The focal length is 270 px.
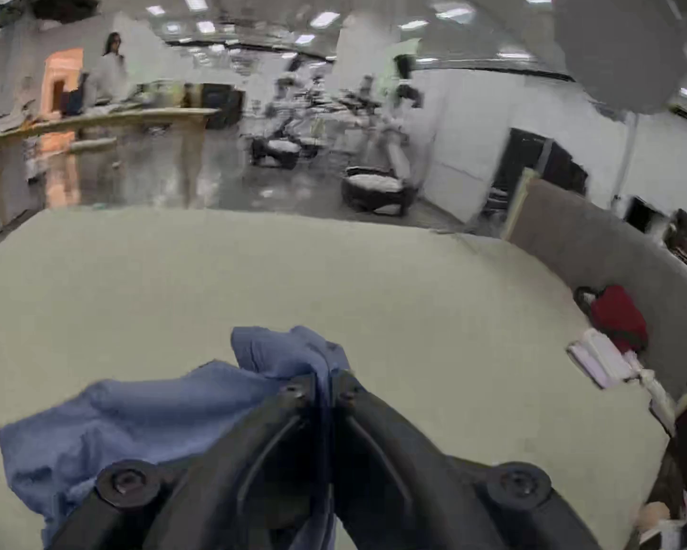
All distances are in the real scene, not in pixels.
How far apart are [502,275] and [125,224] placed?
1.179 metres

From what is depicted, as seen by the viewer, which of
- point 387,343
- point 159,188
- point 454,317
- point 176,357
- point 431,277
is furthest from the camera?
point 159,188

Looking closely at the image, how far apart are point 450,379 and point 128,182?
10.212ft

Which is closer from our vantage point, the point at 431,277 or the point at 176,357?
the point at 176,357

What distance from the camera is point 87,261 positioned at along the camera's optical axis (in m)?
0.415

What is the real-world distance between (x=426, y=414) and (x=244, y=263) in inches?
18.08

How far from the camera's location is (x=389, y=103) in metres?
2.085

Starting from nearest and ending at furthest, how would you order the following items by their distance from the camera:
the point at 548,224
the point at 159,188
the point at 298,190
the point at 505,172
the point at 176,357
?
the point at 176,357 → the point at 548,224 → the point at 159,188 → the point at 298,190 → the point at 505,172

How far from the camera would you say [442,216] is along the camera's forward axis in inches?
119.57

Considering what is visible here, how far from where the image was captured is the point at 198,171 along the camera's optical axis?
6.037 feet

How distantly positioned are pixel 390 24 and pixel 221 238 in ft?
20.606

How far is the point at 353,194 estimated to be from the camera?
2.397 meters

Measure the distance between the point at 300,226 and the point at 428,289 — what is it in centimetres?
41.1

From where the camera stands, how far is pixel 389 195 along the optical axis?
236.0 cm

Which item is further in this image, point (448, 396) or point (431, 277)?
point (431, 277)

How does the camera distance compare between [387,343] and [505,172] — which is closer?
[387,343]

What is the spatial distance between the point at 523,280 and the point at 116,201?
9.015 feet

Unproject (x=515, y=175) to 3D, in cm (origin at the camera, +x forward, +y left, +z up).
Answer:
(353.2, -274.1, 151.3)

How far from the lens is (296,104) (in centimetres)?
288.8

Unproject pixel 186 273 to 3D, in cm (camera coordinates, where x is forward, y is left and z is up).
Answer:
(48.4, 31.4, 0.0)

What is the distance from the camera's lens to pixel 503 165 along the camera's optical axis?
3.709 m

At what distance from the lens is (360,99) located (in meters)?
1.841

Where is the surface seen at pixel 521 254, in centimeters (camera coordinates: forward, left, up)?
(105.5, -80.6, 8.1)
